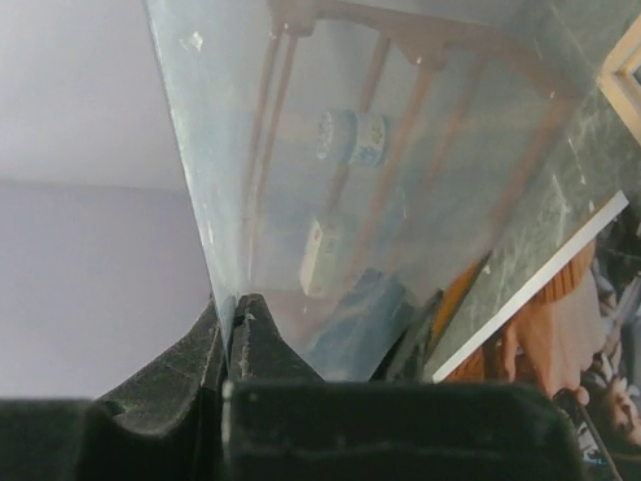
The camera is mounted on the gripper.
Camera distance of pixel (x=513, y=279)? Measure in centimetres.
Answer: Depth: 68.6 centimetres.
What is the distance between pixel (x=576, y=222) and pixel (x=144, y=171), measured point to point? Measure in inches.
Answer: approx 27.3 inches
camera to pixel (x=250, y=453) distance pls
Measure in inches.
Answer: Its depth is about 1.3 inches.
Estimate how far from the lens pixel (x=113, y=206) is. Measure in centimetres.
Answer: About 97.9 centimetres from the camera.
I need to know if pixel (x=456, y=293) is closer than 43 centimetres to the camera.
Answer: No
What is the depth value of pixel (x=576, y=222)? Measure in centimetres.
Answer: About 59.8 centimetres from the camera.
